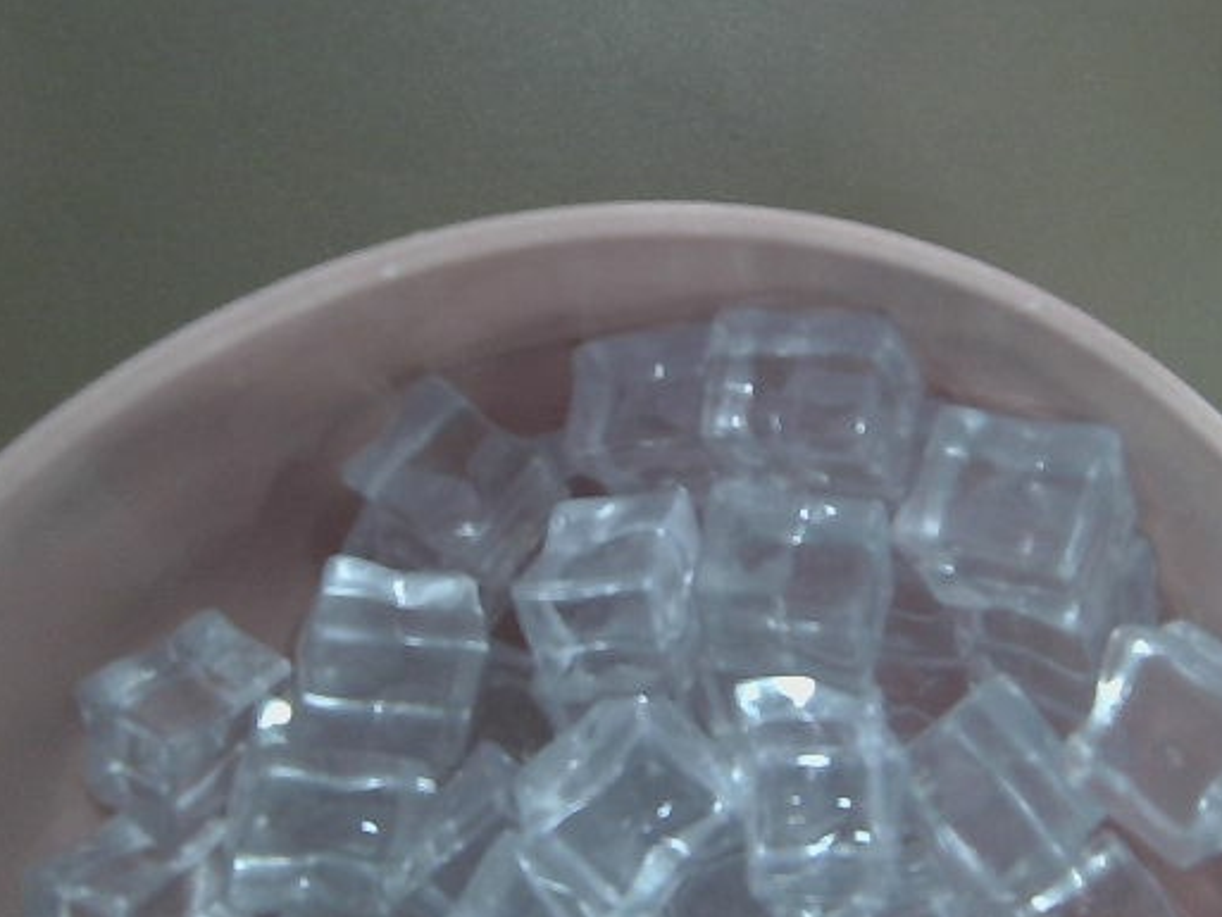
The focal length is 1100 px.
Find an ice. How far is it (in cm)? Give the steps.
Pixel: (213, 668)
Edge pixels: (110, 805), (234, 627)
Span in pixels = √((234 - 110)² + (805 - 627)²) = 217 px
Physical span ≈ 2.9 cm
Depth = focal length · physical span / span in pixels = 1100 · 2.9 / 217 = 14.7 cm
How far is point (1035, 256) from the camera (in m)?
0.23
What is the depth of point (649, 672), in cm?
14.9
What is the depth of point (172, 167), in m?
0.20
